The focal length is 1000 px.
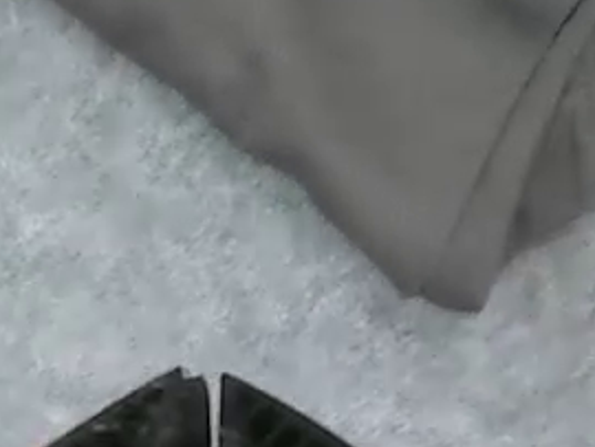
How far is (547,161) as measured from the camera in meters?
0.22

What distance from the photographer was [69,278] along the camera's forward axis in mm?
219

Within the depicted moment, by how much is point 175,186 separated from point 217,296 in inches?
1.07

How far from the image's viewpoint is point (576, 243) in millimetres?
228

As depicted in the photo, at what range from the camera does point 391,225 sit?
8.74 inches

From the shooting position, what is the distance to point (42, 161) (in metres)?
0.21

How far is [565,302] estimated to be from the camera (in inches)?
9.14

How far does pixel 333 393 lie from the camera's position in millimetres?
234

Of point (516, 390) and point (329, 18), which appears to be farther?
point (516, 390)

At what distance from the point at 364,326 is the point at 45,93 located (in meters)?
0.09

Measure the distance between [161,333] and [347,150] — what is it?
59 millimetres

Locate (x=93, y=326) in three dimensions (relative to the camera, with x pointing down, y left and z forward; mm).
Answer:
(23, 46, 223)

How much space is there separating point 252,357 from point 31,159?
0.218ft

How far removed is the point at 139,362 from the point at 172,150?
50mm

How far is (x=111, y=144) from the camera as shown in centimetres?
21.1

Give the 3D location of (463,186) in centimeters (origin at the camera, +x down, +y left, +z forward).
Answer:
(-0.8, -3.6, 22.1)

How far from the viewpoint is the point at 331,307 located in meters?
0.23

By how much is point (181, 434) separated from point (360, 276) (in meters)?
0.11

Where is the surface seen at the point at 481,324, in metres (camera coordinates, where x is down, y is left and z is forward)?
(0.023, -0.042, 0.232)

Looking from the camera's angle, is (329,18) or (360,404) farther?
(360,404)
